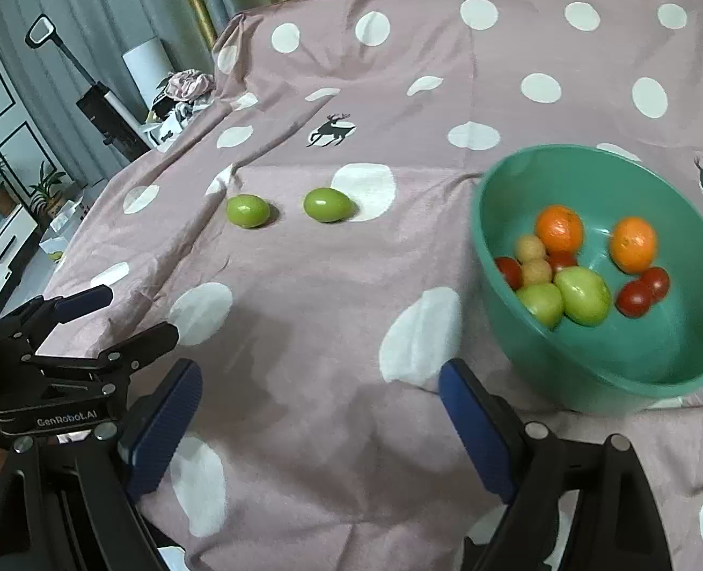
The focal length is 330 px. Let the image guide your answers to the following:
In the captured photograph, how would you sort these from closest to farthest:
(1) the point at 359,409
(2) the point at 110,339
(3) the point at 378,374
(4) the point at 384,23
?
(1) the point at 359,409 < (3) the point at 378,374 < (2) the point at 110,339 < (4) the point at 384,23

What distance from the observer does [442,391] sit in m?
0.114

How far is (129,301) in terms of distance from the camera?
10.35 inches

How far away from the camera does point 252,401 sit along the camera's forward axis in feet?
0.703

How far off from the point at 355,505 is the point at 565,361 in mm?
115

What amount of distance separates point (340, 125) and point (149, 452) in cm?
47.3

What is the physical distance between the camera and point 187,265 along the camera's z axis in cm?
31.2

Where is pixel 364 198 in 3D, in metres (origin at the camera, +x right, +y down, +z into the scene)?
(0.014, -0.086, 0.318)

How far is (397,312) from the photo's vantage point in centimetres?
23.4

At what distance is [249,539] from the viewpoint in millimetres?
144

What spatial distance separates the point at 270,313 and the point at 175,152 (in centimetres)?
42.8

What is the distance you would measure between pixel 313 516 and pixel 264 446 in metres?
0.069

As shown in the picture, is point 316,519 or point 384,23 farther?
point 384,23

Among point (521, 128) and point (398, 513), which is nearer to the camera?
point (398, 513)

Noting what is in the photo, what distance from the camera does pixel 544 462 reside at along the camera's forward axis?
2.35 inches

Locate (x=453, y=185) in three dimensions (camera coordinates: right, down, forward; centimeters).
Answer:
(9.1, -8.7, 27.2)

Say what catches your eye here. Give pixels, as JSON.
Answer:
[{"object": "green bowl", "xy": [687, 353]}]

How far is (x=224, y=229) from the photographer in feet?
1.128
